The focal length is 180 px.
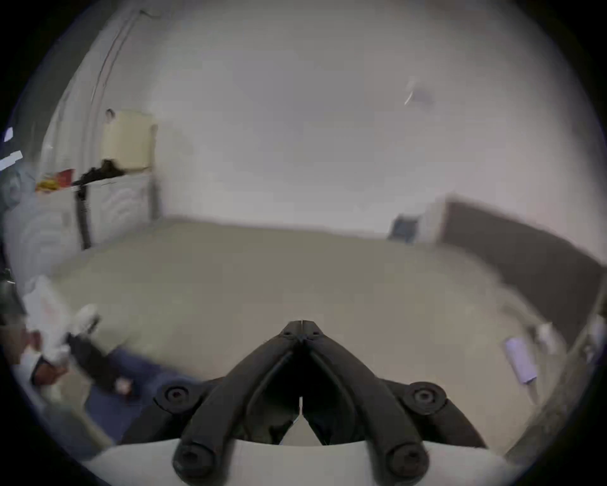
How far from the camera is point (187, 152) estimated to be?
58.7 centimetres

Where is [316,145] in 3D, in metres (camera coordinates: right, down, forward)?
(0.043, -0.330, 0.547)

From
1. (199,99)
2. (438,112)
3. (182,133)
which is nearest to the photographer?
(438,112)

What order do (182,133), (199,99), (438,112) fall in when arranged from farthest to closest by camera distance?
(182,133), (199,99), (438,112)

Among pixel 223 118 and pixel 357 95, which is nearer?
pixel 357 95

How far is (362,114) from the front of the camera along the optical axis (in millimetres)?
487

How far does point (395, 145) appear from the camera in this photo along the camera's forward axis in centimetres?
51.3

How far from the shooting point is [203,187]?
0.63 m

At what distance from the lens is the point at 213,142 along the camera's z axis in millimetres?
567

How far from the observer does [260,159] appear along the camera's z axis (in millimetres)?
579

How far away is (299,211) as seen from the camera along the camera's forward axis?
0.63 m

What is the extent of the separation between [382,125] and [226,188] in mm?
612

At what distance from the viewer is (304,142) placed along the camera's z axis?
0.55 m

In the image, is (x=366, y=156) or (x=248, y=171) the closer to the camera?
(x=366, y=156)

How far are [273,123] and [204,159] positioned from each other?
304mm

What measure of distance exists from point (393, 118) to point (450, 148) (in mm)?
260

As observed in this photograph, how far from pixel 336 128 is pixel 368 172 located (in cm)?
18.6

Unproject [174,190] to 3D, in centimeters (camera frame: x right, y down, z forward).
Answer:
(-57.5, -23.8, 64.9)

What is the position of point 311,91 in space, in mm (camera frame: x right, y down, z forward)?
(26, -521, 473)

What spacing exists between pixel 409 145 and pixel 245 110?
0.60m

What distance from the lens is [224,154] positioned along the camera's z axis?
0.58 metres

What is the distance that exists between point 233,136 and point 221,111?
12.8cm
